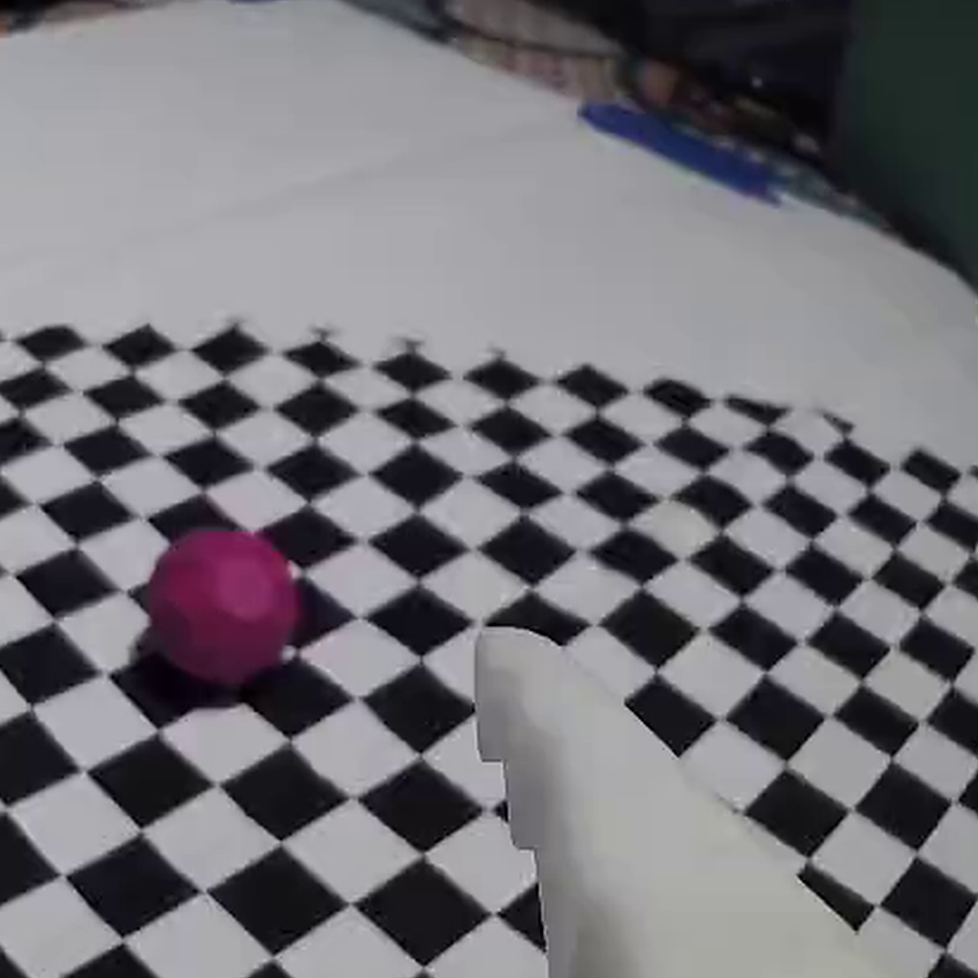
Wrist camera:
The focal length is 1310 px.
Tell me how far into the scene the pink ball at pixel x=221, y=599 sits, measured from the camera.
26.8 centimetres
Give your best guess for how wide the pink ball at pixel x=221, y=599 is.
3.1 centimetres
